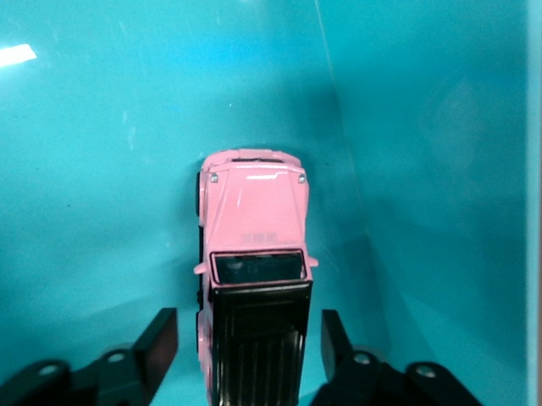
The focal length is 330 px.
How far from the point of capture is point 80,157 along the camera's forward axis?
14.7cm

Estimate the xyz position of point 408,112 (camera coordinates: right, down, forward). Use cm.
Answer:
(5.5, -3.7, 13.1)

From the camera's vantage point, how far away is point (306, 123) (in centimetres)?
16.9

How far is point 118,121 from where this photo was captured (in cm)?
14.7

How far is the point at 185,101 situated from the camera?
5.99 inches

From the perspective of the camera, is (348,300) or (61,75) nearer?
(61,75)

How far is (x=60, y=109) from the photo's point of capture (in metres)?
0.140

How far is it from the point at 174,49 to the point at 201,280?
0.108 metres

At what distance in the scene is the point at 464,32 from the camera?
0.326 ft

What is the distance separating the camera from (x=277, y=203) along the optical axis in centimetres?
14.4

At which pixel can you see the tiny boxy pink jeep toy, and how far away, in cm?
(252, 253), 13.8 cm

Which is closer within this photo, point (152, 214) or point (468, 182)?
point (468, 182)

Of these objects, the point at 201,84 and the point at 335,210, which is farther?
the point at 335,210

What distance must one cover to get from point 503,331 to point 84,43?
208 millimetres

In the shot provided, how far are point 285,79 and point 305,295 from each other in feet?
0.336

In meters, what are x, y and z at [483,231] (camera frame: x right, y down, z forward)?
(0.078, 0.010, 0.121)

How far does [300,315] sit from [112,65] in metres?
0.134

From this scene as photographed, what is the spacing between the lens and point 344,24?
0.145 metres
